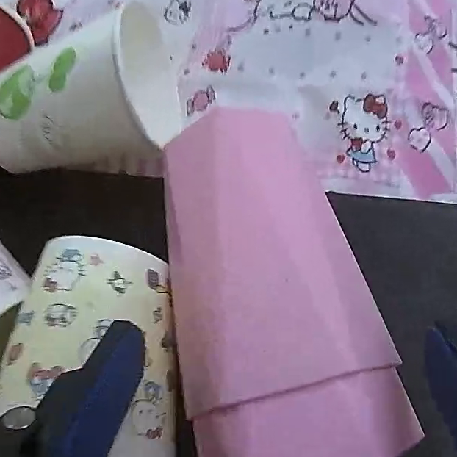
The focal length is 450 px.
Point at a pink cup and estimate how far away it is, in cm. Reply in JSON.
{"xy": [280, 308], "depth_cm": 11.7}
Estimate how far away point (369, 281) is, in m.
0.176
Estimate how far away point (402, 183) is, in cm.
19.4
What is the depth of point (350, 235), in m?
0.185
